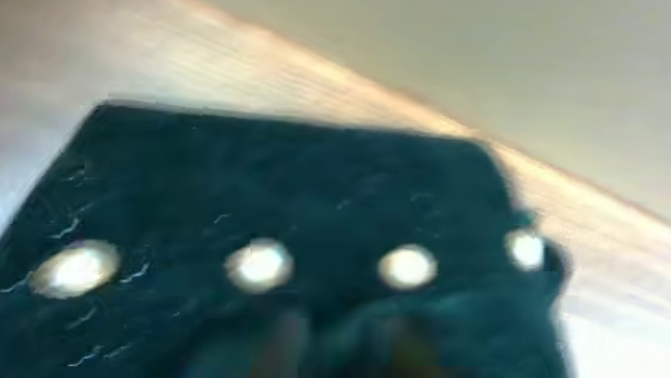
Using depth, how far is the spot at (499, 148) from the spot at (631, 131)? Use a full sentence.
The distance separating the spot at (499, 148) and the spot at (631, 131) is roughly 8.9 cm.
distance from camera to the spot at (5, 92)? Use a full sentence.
The range from the camera to the spot at (5, 92) is 28.5 cm.
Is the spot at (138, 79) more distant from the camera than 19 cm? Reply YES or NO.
YES
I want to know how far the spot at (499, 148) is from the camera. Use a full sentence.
Looking through the camera, the spot at (499, 148) is about 36.3 cm away.
